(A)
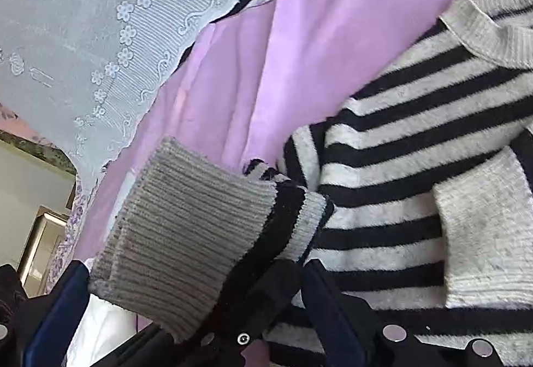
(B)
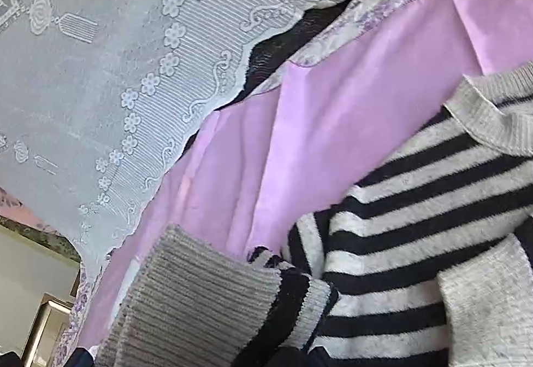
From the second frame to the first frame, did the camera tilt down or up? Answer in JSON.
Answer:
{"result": "down"}
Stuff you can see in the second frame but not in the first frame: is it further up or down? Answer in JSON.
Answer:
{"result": "up"}
